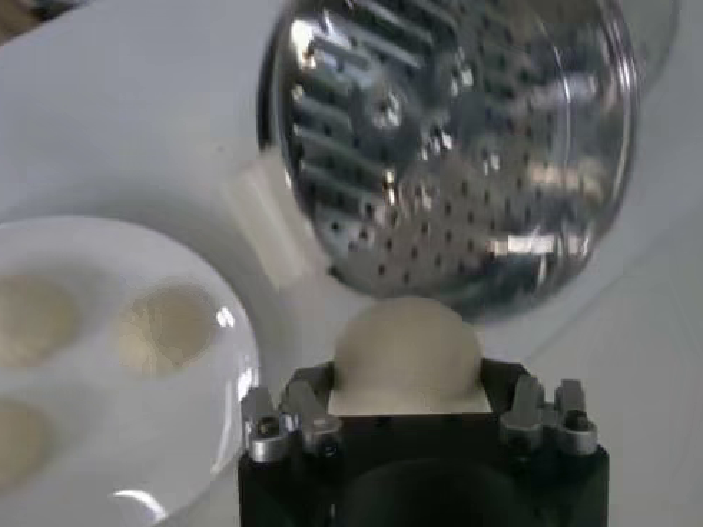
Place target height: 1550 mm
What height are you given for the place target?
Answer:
The place target height is 1550 mm.
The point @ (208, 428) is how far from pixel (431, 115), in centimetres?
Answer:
39.1 centimeters
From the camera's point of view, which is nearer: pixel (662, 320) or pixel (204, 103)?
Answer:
pixel (204, 103)
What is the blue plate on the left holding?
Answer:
The plate is white, not blue; it holds pale round pieces.
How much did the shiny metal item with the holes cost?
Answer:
Can't tell from the photo.
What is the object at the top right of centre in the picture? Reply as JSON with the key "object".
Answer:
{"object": "shiny metal steamer tray with holes"}
